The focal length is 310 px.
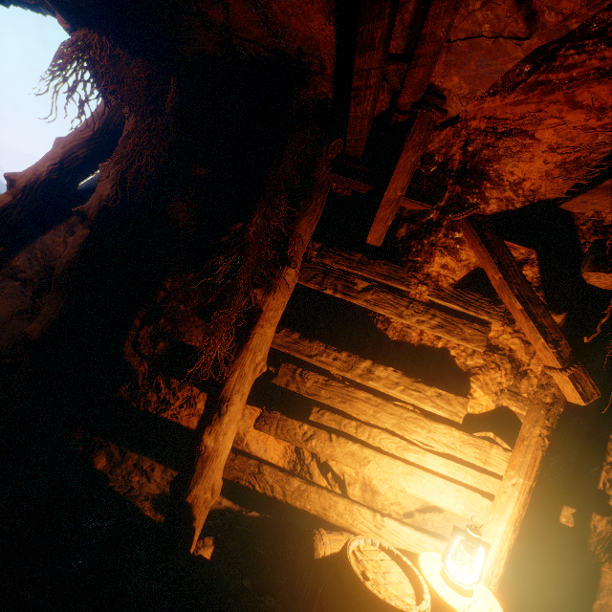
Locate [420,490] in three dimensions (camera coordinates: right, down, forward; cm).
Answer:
(107, 173, 288)

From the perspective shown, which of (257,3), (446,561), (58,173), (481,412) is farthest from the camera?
(58,173)

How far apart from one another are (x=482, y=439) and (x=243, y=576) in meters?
2.55

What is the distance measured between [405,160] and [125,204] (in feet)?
9.04

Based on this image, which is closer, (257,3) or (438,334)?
(257,3)

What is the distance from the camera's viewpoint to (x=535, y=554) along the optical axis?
10.4 feet

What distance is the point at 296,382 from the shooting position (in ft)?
9.92

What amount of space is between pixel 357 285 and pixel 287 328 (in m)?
0.82

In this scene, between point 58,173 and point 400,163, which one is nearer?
point 400,163

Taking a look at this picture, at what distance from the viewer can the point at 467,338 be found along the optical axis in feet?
9.62

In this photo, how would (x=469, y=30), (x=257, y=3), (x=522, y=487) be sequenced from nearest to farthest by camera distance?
(x=469, y=30), (x=257, y=3), (x=522, y=487)

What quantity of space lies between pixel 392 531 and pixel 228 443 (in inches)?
68.4

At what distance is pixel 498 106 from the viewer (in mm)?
2008

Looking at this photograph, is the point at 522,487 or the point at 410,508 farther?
the point at 410,508

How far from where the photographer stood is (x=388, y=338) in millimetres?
3111

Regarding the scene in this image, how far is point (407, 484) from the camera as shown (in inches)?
114

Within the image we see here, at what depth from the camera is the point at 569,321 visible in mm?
2680

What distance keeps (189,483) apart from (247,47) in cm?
371

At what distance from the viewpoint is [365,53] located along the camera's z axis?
5.91 ft

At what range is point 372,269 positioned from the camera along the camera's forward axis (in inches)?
120

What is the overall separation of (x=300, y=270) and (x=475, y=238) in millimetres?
1586

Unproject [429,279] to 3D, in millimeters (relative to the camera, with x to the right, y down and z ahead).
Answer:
(1188, -252, 2936)

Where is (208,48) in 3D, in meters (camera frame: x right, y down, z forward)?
(-0.81, -2.16, 2.57)
